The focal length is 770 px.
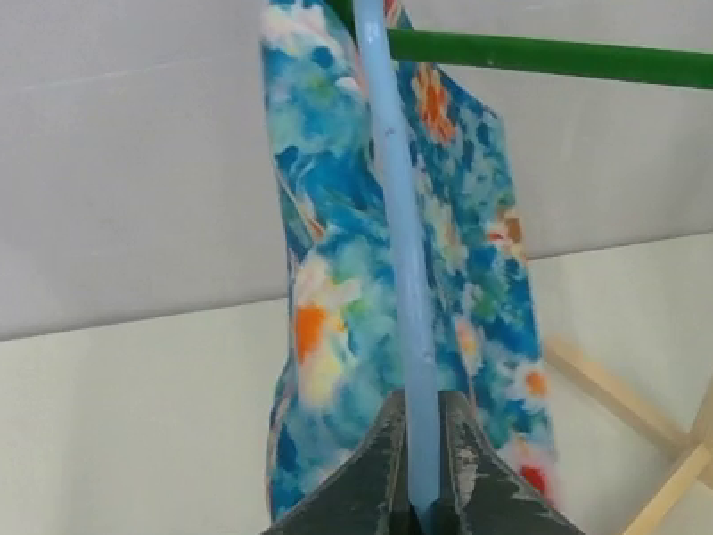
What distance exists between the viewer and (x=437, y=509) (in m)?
0.088

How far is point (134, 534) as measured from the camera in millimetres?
543

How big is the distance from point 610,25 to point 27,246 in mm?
422

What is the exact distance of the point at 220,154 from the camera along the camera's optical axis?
515 millimetres

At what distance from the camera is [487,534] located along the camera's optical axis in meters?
0.078

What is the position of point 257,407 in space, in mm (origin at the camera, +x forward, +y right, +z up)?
(585, -73, -105)

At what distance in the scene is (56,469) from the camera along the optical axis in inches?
22.97

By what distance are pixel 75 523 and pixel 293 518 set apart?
529mm

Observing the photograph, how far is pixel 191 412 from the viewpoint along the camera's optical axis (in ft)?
1.942

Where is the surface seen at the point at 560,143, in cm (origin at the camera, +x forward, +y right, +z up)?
(52.6, 14.2, 8.6)

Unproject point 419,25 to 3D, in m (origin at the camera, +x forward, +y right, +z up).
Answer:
(0.448, 0.038, 0.138)

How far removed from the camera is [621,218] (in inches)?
23.27

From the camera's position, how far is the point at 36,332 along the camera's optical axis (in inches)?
25.91

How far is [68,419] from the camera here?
608mm

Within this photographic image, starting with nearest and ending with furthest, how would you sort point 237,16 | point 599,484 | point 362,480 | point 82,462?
point 362,480
point 237,16
point 599,484
point 82,462

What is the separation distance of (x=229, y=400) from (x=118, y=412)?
0.085 metres

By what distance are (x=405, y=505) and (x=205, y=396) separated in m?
0.527

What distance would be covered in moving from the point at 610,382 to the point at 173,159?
333 mm

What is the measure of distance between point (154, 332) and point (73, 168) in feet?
0.558

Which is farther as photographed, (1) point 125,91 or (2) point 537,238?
(2) point 537,238

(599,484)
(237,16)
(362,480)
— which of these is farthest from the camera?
(599,484)

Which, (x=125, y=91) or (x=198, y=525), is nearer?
(x=125, y=91)
